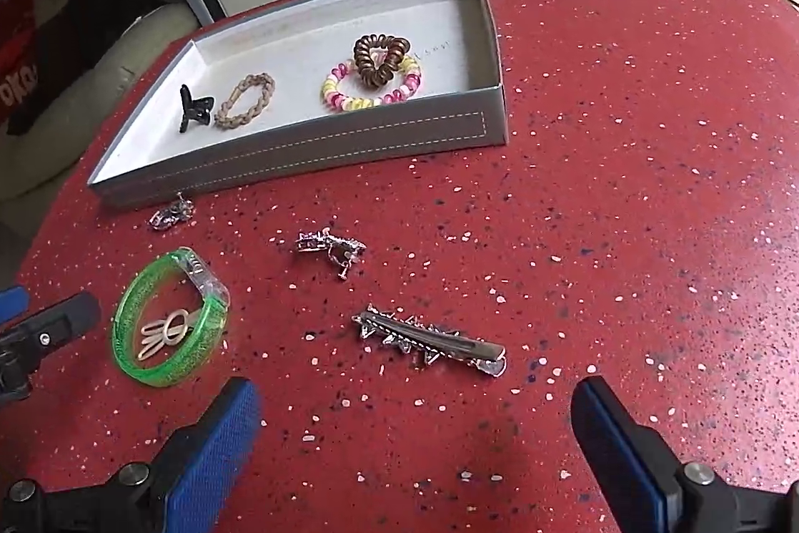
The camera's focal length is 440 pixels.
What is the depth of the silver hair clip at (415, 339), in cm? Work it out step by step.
Actual span: about 6.2 cm
Edge pixels: (355, 321), (505, 368)
Apparent span = sqrt((505 - 355)^2 + (368 - 321)^2) = 157 px
Depth = focal length * actual span / apparent span = 440 * 6.2 / 157 = 17.4 cm
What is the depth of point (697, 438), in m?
0.12
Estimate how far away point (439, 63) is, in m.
0.27
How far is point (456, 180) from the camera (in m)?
0.21
